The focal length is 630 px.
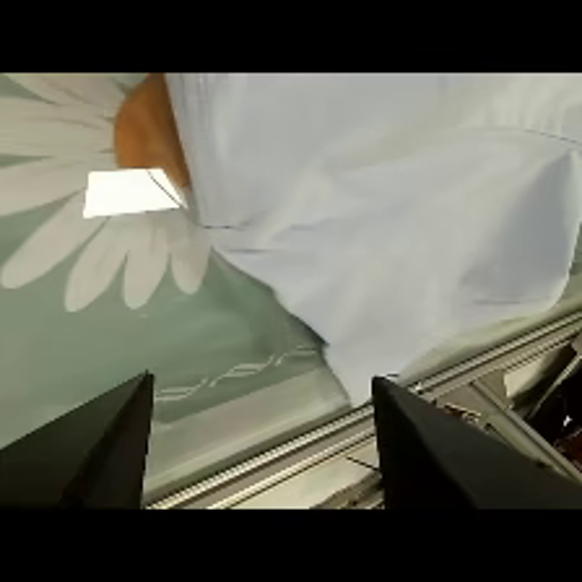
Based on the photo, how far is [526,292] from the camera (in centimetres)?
40.2

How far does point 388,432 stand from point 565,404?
58.7 cm

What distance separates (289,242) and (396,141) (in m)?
0.06

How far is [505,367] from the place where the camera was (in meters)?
0.45

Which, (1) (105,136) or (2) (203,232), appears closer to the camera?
(1) (105,136)

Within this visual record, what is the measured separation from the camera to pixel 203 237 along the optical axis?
0.669 ft

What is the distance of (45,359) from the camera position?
7.71 inches

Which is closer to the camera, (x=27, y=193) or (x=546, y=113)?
(x=27, y=193)

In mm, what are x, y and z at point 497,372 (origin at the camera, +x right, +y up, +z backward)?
(160, -51, -443)

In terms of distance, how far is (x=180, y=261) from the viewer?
0.20 metres

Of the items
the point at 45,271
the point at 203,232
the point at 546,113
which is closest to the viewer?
the point at 45,271

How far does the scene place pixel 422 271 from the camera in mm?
312

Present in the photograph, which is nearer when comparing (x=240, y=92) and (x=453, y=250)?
(x=240, y=92)

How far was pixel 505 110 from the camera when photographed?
0.26 metres

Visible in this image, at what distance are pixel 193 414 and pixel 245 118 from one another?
0.14 meters

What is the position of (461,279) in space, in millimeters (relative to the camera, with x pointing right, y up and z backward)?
(105, 12, -345)

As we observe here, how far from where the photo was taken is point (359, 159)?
0.742 feet

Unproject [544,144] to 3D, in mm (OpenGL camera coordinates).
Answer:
(133, 76, -303)

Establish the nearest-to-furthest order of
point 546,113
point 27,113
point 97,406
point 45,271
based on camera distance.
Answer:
1. point 97,406
2. point 27,113
3. point 45,271
4. point 546,113

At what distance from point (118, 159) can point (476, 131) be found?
162mm

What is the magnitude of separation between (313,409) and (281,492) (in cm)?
7.4

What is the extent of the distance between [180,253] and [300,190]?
4.8 cm

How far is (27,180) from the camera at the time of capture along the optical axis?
6.10 inches
